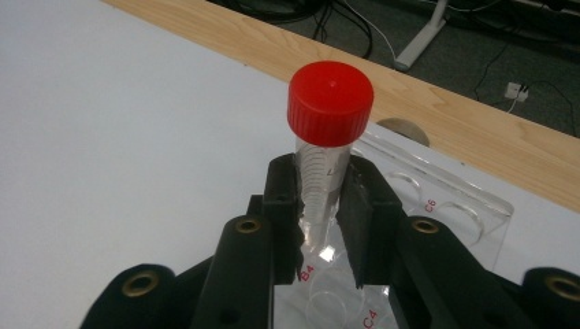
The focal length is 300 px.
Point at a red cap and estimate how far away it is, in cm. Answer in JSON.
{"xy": [331, 88], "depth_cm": 5.9}
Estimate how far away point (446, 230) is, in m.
0.068
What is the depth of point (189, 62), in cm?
28.5
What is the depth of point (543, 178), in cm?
22.9
